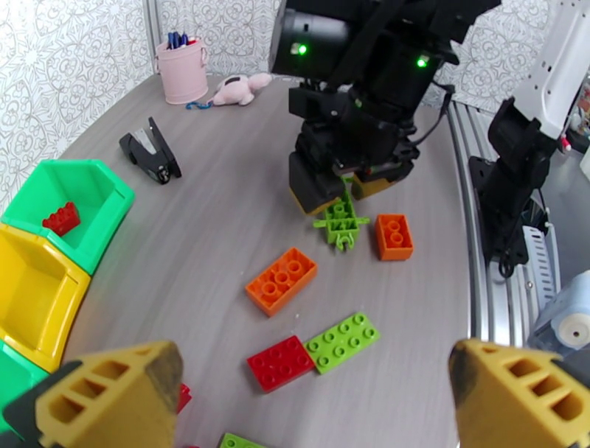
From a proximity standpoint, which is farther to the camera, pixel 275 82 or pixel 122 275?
pixel 275 82

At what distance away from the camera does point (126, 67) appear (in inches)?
22.81

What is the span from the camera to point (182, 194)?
37.2 centimetres

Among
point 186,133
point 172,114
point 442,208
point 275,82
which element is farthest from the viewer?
point 275,82

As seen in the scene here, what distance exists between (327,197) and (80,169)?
308 mm

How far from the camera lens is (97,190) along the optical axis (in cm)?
32.4

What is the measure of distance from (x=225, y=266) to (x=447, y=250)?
24.7 centimetres

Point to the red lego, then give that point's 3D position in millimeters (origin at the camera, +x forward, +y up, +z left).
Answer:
(280, 362), at (228, -121, 23)

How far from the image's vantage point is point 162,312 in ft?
0.872

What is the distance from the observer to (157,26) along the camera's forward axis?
59.9cm

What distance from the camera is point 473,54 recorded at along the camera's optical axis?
0.495 m

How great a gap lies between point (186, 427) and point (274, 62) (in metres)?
0.288

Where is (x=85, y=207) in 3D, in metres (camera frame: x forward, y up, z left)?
(0.346, 0.009, 0.316)

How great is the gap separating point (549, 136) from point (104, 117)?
2.496 ft

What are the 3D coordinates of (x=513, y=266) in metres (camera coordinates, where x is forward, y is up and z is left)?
(0.300, -0.062, -0.245)

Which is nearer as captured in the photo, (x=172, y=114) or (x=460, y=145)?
(x=460, y=145)

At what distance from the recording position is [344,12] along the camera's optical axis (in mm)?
158

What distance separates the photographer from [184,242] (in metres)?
0.324
